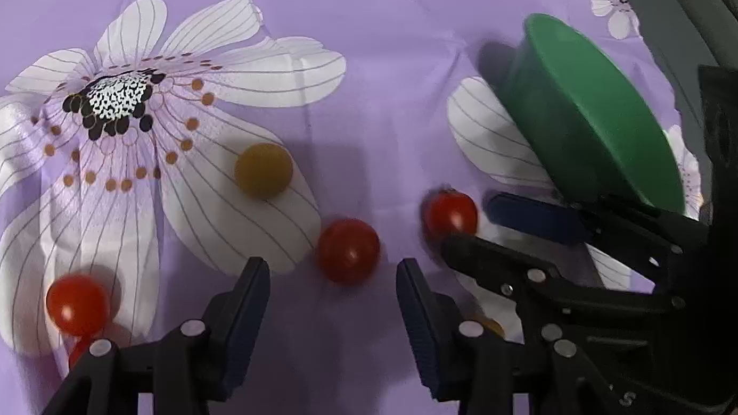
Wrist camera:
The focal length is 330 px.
If I want to set a napkin beside the dark red tomato at column 450, row 212 on the side away from the tan round fruit at column 264, row 166, which side of the dark red tomato at column 450, row 212 is that in the image, left or right? Answer: right
From the camera's angle, does the tan round fruit at column 264, row 166 head right if it's pushed at the dark red tomato at column 450, row 212? Answer: yes
